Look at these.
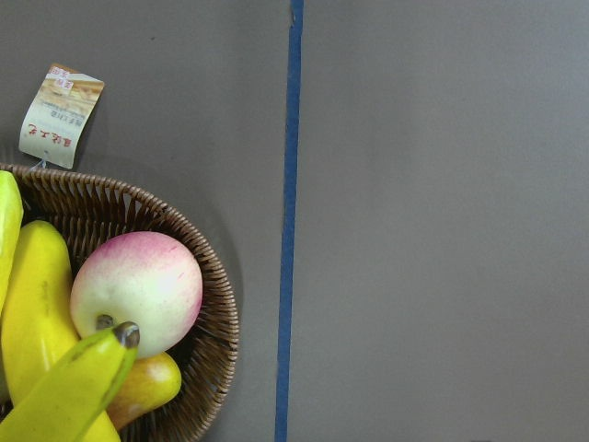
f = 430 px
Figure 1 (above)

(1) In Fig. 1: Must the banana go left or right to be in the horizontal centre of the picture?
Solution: right
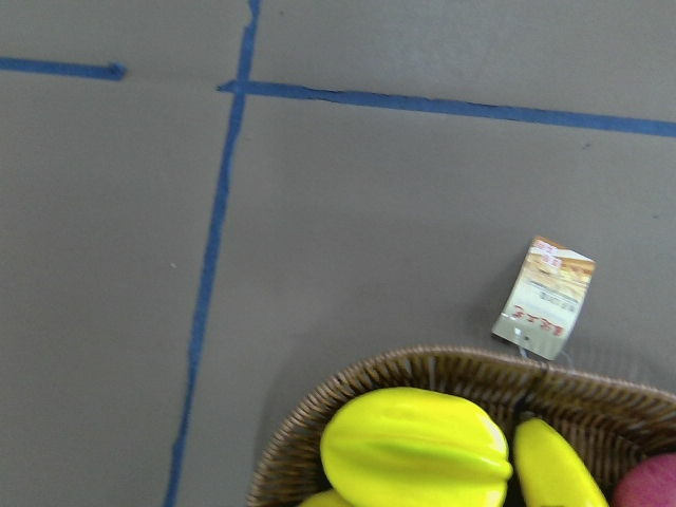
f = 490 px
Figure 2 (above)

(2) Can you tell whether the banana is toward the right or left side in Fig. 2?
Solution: right
